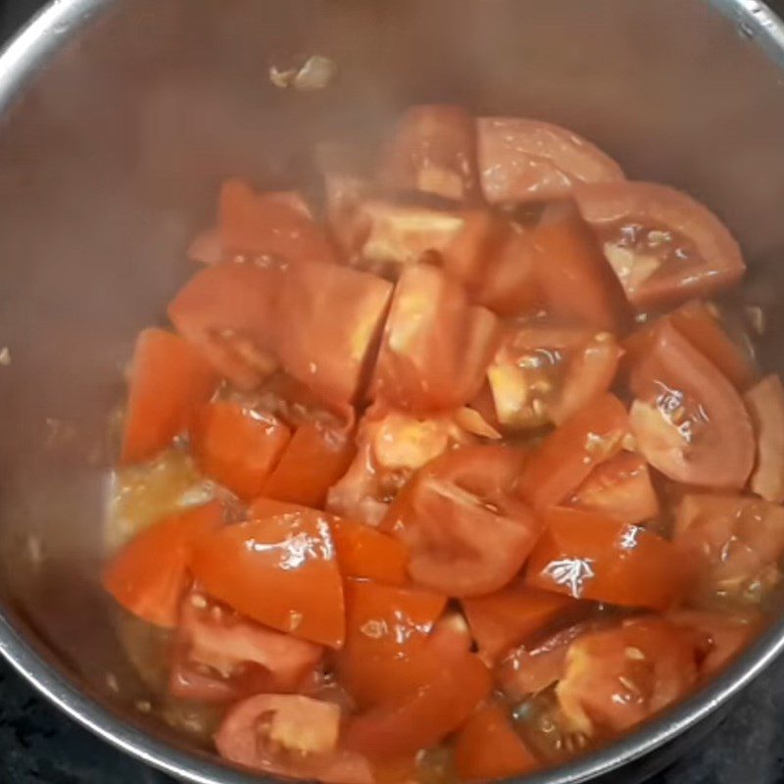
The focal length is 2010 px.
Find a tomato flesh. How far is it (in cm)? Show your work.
Pixel: (606, 562)
Edge pixels: (537, 546), (690, 579)
Size in the image = √((690 − 537)² + (579 − 546)²) = 157 px
Actual size ≈ 3.4 cm
Distance = focal length × actual size / size in the image = 2010 × 3.4 / 157 = 43.5 cm
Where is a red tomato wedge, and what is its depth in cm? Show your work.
Pixel: (286, 323)
Edge pixels: (169, 310), (378, 333)
Size in the image = √((378 − 169)² + (333 − 310)²) = 210 px
Actual size ≈ 5.0 cm
Distance = focal length × actual size / size in the image = 2010 × 5.0 / 210 = 47.9 cm
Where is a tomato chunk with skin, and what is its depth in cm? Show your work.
Pixel: (690, 416)
Edge pixels: (657, 327), (727, 488)
Size in the image = √((727 − 657)² + (488 − 327)²) = 176 px
Actual size ≈ 4.0 cm
Distance = focal length × actual size / size in the image = 2010 × 4.0 / 176 = 45.7 cm
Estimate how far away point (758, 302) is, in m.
0.47
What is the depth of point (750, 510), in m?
0.44
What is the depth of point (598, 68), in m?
0.47
